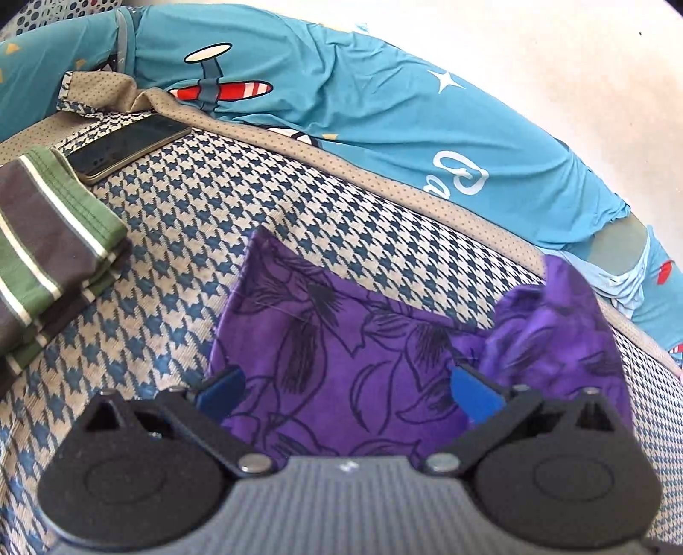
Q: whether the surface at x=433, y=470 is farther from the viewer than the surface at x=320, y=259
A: no
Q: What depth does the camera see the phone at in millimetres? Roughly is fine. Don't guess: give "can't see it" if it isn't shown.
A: about 264 millimeters
